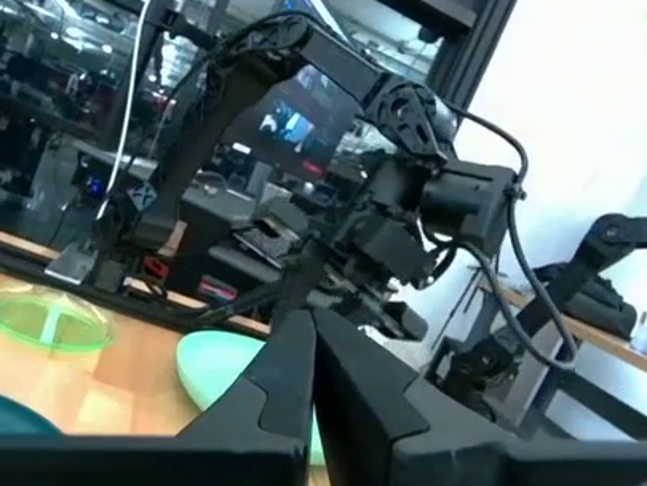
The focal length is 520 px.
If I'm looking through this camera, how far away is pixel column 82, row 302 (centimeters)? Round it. 65
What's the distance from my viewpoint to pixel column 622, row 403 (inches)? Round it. 113
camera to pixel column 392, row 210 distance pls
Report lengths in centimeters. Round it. 46
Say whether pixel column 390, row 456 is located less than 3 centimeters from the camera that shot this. no
